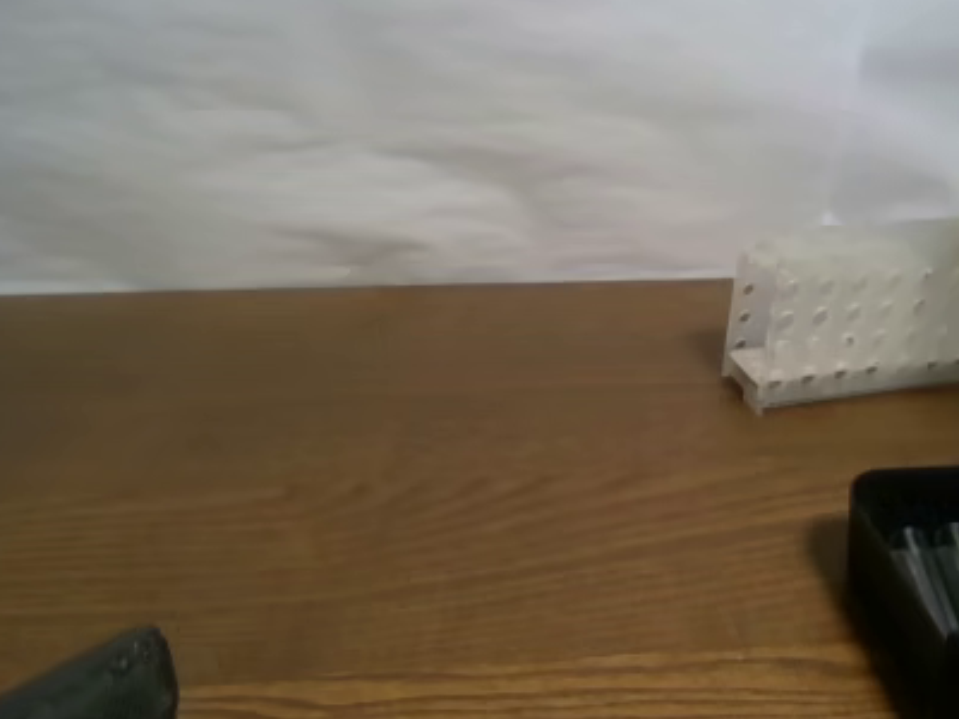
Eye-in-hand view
my fingertips and the white rack seen at [876, 307], less than 700 millimeters apart? Yes or no?
yes
